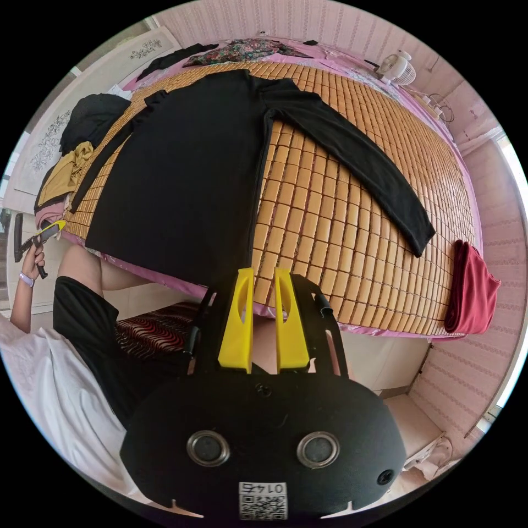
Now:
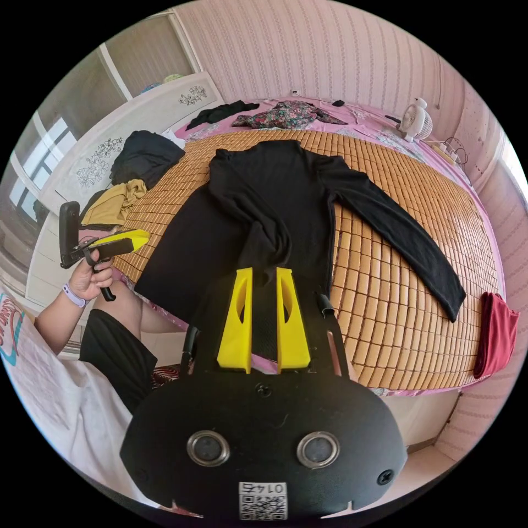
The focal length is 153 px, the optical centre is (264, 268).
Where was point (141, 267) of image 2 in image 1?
[89, 223]
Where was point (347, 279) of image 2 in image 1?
[280, 193]
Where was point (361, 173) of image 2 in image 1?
[313, 94]
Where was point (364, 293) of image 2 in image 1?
[301, 208]
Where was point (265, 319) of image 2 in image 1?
[191, 241]
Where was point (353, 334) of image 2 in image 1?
[287, 253]
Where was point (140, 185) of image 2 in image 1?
[87, 147]
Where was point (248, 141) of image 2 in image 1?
[195, 77]
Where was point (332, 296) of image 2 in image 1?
[261, 211]
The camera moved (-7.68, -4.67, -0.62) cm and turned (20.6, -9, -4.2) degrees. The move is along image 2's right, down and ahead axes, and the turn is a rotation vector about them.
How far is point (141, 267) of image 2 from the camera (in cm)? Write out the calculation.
In image 1: (89, 223)
Lens distortion: too large to triangulate
Estimated depth ≈ 33.5 cm
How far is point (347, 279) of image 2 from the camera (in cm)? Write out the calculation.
In image 1: (280, 193)
Lens distortion: too large to triangulate
Estimated depth ≈ 24.1 cm
